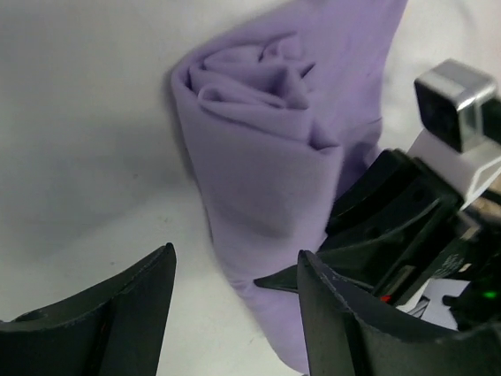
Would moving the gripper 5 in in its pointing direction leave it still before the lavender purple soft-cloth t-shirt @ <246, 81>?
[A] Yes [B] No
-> [B] No
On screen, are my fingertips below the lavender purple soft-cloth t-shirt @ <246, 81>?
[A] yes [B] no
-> [A] yes
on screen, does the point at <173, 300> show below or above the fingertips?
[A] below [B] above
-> [A] below
